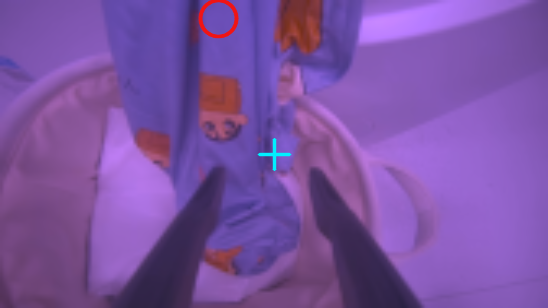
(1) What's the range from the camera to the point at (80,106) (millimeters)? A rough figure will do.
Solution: Around 203 mm.
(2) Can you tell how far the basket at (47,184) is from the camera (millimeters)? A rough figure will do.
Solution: That's 186 mm.
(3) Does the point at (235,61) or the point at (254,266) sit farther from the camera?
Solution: the point at (254,266)
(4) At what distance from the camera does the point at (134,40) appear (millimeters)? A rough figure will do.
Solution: Estimated at 133 mm.
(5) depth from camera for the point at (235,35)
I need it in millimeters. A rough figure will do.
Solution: Somewhere near 125 mm.
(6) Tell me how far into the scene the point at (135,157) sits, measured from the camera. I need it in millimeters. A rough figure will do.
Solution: Around 259 mm.
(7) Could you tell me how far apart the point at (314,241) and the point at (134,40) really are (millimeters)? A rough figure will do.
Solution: It comes to 248 mm.
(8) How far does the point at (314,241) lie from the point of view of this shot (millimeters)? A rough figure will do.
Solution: The point at (314,241) sits about 241 mm away.
